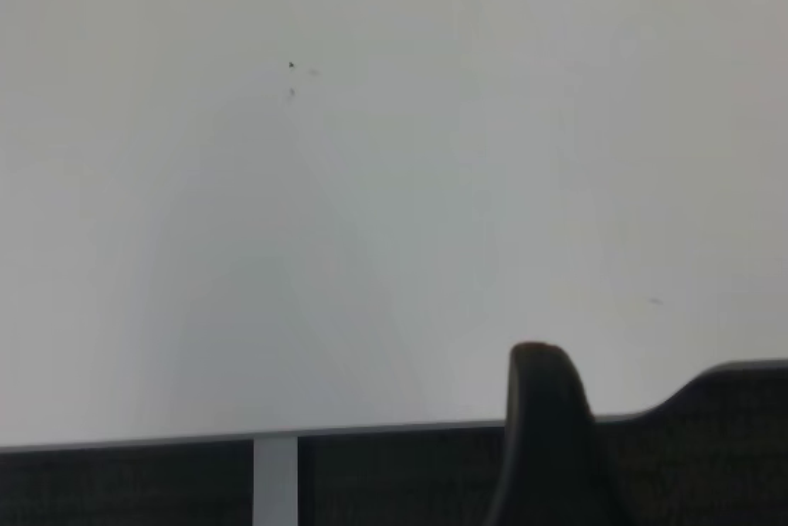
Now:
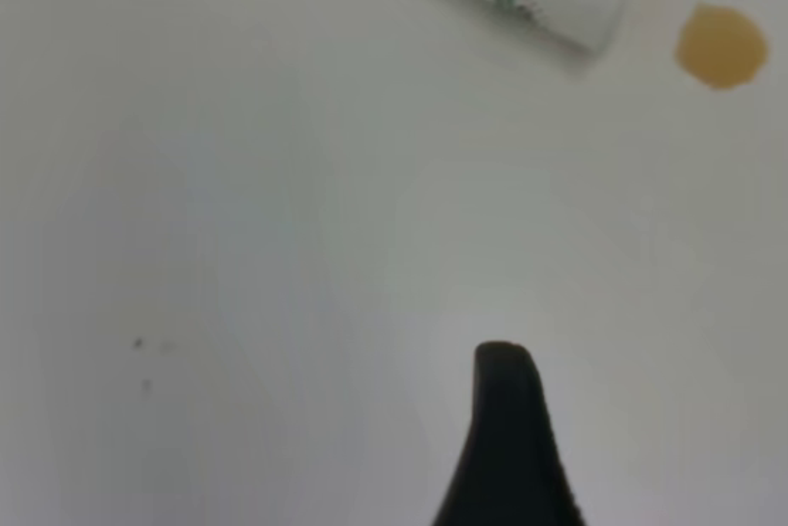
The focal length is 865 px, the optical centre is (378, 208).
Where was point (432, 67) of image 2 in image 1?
out of view
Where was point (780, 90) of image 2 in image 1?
out of view
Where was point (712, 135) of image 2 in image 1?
[770, 10]
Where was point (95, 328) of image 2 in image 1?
[256, 52]
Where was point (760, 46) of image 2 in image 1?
out of view
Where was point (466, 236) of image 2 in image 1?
[556, 44]
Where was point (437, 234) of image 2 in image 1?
[532, 39]
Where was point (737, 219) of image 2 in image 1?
[783, 70]
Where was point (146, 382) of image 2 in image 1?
[286, 94]
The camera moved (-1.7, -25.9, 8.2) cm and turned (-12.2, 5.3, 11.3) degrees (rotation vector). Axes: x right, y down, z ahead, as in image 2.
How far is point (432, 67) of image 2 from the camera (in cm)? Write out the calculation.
Same point in image 1: out of view, so can't triangulate
Depth ≈ 48.7 cm
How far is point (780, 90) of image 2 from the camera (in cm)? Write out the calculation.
Same point in image 1: out of view, so can't triangulate
Depth ≈ 48.9 cm
